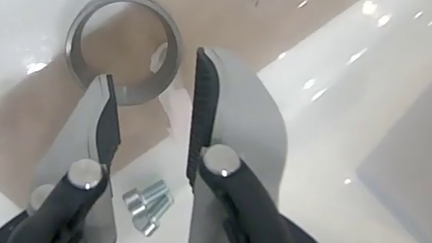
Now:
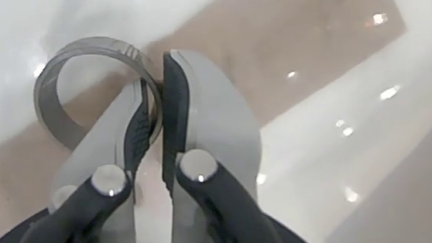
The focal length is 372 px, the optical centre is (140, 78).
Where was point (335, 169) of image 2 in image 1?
[355, 97]
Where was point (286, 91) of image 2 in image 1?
[307, 16]
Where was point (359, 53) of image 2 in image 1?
out of view
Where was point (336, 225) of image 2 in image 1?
[357, 156]
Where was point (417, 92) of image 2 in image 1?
out of view
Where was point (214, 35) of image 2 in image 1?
out of view
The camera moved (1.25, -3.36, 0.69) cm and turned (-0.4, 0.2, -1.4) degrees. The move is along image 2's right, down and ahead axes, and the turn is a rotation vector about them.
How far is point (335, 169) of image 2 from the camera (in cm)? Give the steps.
Same point in image 1: (355, 97)
Lens distortion: small
With the camera's turn undone = (355, 97) rotated by (0.4, -0.2, 1.4) degrees = (353, 100)
Parallax in y = 100 - 169 = -69 px
Pixels from centre = 100 - 78 = 22 px
Depth = (focal length × move down - pixels from centre × move ahead) / parallax = (372 × (-3.36) - 22 × 0.69) / (-69) = (-1249.92 - 15.18) / (-69) = -1265.1 / (-69) = 18.3 cm
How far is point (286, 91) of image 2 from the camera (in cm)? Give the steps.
Same point in image 1: (307, 16)
Lens distortion: small
With the camera's turn undone = (307, 16) rotated by (0.4, -0.2, 1.4) degrees = (307, 18)
Parallax in y = 18 - 91 = -73 px
Pixels from centre = 18 - 78 = -60 px
Depth = (focal length × move down - pixels from centre × move ahead) / parallax = (372 × (-3.36) - (-60) × 0.69) / (-73) = (-1249.92 - (-41.4)) / (-73) = -1208.52 / (-73) = 16.6 cm
